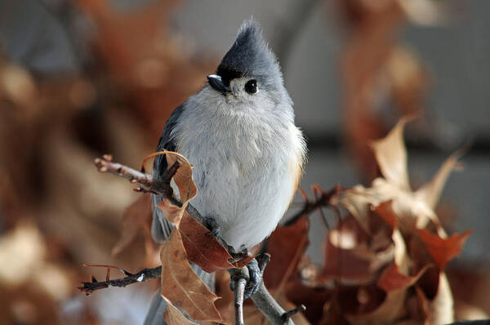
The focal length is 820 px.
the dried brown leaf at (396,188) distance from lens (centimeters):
38.0
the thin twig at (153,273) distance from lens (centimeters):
30.6
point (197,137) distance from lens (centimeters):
34.1
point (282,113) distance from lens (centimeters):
36.2
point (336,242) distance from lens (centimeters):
38.3
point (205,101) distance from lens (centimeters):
35.2
